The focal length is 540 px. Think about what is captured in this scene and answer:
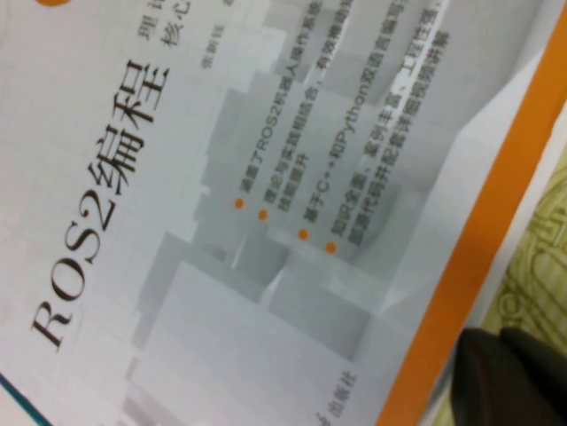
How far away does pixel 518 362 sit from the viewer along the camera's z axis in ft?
0.321

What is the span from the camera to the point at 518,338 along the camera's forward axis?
0.109m

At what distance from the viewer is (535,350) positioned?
10.2 cm

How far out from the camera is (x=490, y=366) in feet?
0.316
